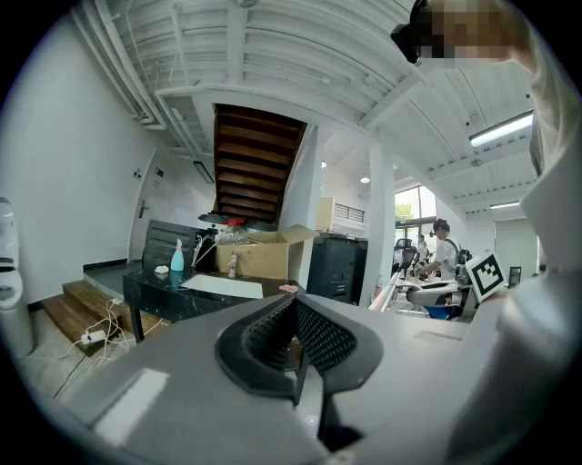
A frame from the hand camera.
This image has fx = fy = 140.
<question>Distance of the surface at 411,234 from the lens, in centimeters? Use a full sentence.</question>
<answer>The depth of the surface at 411,234 is 495.5 cm.</answer>
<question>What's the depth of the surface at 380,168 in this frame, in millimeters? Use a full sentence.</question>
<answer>In this image, the depth of the surface at 380,168 is roughly 1470 mm.</answer>
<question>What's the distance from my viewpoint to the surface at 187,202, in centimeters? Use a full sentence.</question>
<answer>The distance between the lens and the surface at 187,202 is 304.5 cm.</answer>
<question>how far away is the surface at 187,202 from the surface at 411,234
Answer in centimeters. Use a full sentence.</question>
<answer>The distance of the surface at 411,234 from the surface at 187,202 is about 826.3 cm.</answer>
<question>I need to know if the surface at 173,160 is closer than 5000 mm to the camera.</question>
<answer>Yep</answer>
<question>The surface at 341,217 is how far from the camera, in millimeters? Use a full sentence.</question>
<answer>From where the picture was taken, the surface at 341,217 is about 6035 mm away.</answer>
